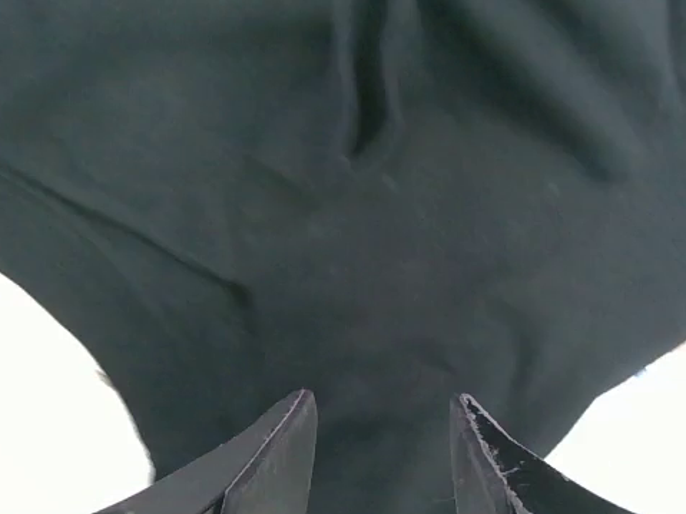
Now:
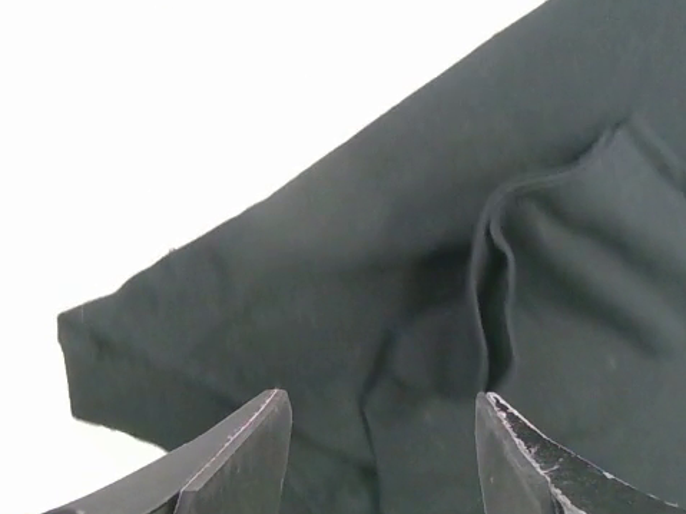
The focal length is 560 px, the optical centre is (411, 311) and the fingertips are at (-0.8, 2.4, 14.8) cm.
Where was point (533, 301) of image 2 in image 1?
[455, 94]
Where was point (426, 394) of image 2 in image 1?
[312, 204]
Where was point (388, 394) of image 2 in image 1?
[266, 199]
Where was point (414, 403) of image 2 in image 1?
[297, 215]
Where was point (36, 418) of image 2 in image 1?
out of view
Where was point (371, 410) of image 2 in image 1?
[243, 220]
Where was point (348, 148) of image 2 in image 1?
out of view
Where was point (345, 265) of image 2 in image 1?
[208, 29]
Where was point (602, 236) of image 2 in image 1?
out of view
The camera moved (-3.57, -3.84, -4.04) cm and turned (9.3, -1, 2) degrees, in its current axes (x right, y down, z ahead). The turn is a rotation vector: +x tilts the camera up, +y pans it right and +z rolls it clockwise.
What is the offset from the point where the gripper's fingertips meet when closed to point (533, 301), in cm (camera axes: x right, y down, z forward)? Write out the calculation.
Same point in image 1: (455, 94)
Lens distortion: small
With the camera's turn undone = (455, 94) rotated by (-9.3, 1, -2) degrees = (457, 191)
Disparity in y = 191 - 301 = -110 px
Pixels from centre = 191 - 311 = -120 px
Depth = (focal length * move down - pixels from centre * move ahead) / disparity = (560 * (-3.84) - (-120) * (-4.04)) / (-110) = (-2150.4 - 484.8) / (-110) = -2635.2 / (-110) = 24.0 cm
Right of the camera = (x - centre x) * depth / focal length = (533 - 411) * 24.0 / 560 = 5.2 cm
Down from the camera = (y - centre y) * depth / focal length = (301 - 311) * 24.0 / 560 = -0.4 cm
Offset = (right, down, depth) - fingertips = (5.2, -0.4, 24.0) - (-0.8, 2.4, 14.8) = (6.0, -2.8, 9.2) cm
Would closing now pinch that exact spot? no
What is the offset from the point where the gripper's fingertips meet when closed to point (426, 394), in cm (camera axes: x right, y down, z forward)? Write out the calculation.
Same point in image 1: (312, 204)
Lens distortion: small
With the camera's turn undone = (312, 204) rotated by (-9.3, 1, -2) degrees = (322, 300)
Disparity in x = 322 - 426 = -104 px
Pixels from centre = 322 - 411 = -89 px
Depth = (focal length * move right - pixels from centre * move ahead) / disparity = (560 * (-3.57) - (-89) * (-4.04)) / (-104) = (-1999.2 - 359.56) / (-104) = -2358.76 / (-104) = 22.7 cm
Right of the camera = (x - centre x) * depth / focal length = (426 - 411) * 22.7 / 560 = 0.6 cm
Down from the camera = (y - centre y) * depth / focal length = (394 - 311) * 22.7 / 560 = 3.4 cm
Offset = (right, down, depth) - fingertips = (0.6, 3.4, 22.7) - (-0.8, 2.4, 14.8) = (1.4, 1.0, 7.9) cm
Would closing now pinch that exact spot? no
